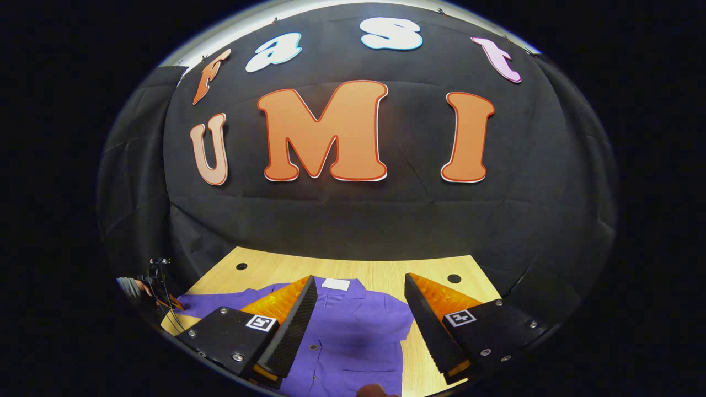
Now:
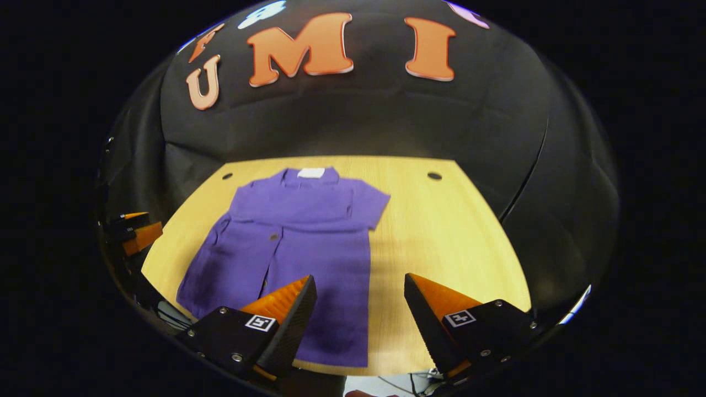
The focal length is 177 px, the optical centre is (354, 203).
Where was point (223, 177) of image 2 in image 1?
[237, 266]
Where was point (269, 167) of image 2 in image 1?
[287, 265]
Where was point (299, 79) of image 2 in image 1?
[323, 182]
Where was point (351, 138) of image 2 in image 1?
[375, 245]
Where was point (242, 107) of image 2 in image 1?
[256, 200]
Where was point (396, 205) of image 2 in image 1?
hidden
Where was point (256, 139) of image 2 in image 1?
[273, 234]
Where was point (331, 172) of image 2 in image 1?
[356, 285]
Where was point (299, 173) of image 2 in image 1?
[323, 282]
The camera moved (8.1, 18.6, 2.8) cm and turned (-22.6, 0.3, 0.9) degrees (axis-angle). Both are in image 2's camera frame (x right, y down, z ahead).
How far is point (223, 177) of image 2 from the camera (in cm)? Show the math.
Match in image 1: (237, 266)
Lens distortion: too large to triangulate
Depth: about 60.4 cm
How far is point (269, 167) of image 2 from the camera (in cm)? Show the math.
Match in image 1: (287, 265)
Lens distortion: too large to triangulate
Depth: about 64.3 cm
